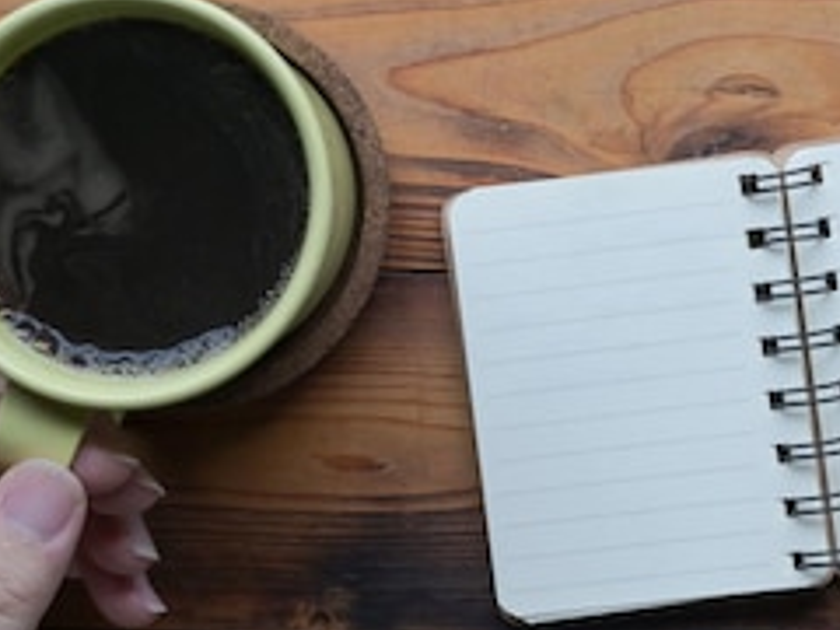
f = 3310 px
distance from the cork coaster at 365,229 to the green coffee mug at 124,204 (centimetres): 6.3
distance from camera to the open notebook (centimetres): 77.6
